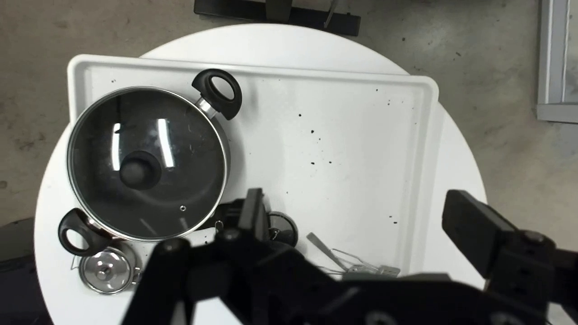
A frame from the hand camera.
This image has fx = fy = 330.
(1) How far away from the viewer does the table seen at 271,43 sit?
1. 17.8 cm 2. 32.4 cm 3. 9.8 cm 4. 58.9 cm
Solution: 4. 58.9 cm
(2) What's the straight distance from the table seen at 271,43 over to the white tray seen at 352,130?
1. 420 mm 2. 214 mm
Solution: 2. 214 mm
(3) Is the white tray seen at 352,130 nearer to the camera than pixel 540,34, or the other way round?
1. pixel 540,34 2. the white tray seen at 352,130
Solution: 2. the white tray seen at 352,130
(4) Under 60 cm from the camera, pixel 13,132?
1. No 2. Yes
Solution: 1. No
